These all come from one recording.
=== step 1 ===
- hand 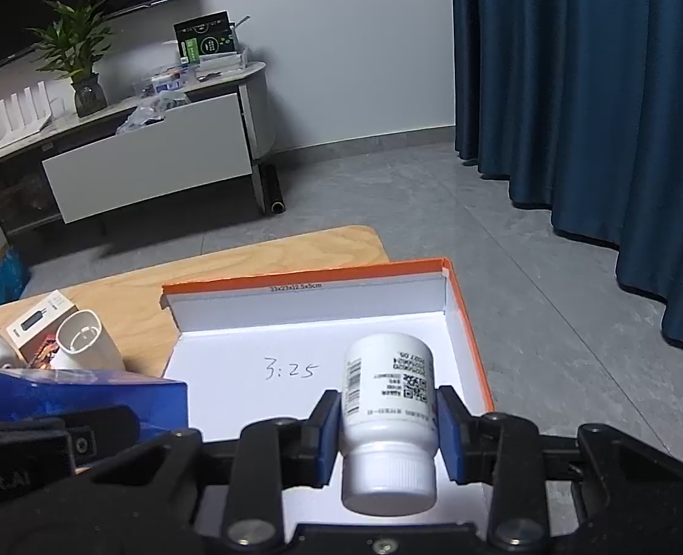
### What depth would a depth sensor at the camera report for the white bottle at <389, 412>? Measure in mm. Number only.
121

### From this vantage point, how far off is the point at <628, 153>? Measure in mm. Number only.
861

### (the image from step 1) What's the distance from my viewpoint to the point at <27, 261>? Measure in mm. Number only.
1399

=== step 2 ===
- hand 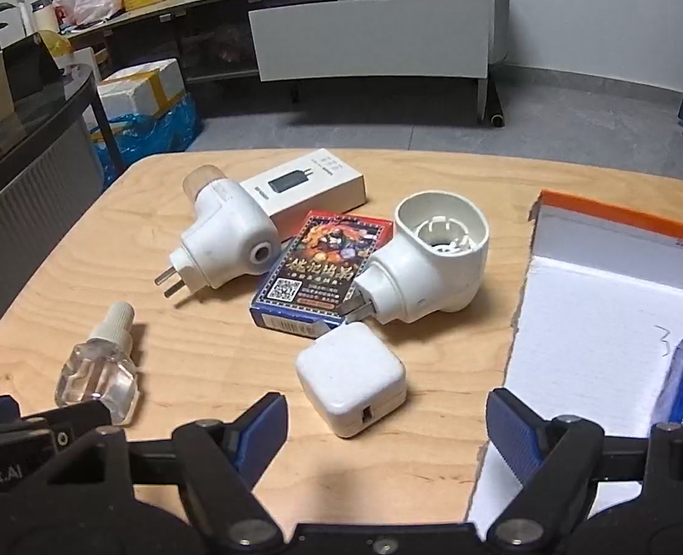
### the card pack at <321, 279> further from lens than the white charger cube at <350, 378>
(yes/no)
Yes

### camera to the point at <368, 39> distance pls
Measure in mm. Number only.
1016

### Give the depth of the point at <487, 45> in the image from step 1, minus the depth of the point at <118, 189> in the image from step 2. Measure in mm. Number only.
778

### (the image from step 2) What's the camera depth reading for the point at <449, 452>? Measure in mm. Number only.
192

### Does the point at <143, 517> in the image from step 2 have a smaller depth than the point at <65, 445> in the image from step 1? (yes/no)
Yes

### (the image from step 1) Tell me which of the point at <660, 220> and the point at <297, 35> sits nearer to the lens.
point at <660, 220>

